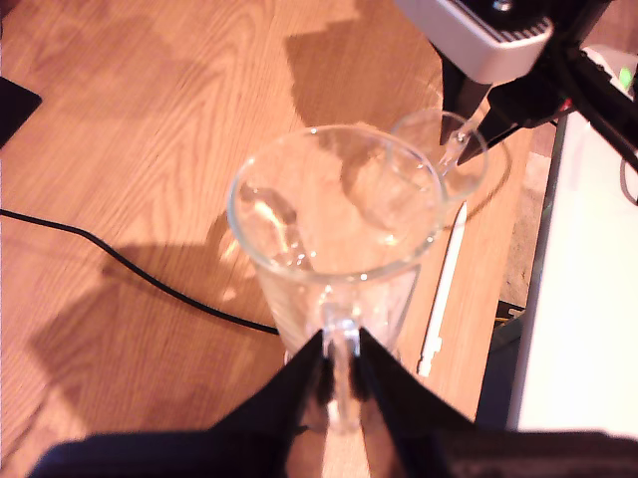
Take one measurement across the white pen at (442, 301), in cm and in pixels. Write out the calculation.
Physical size ≈ 14.6 cm
Edge pixels: (424, 375), (466, 207)
Apparent size = √((466 − 424)² + (375 − 207)²) = 173 px
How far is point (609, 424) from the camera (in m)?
0.334
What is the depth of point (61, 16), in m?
0.414
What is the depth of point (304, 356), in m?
0.111
